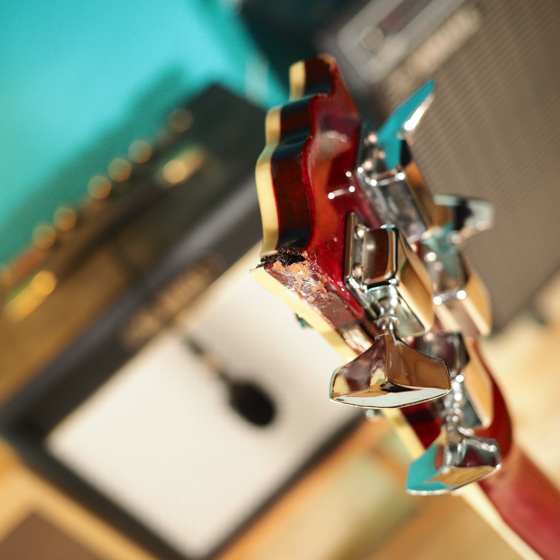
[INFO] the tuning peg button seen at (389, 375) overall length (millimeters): 22
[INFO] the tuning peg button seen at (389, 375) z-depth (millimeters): 146
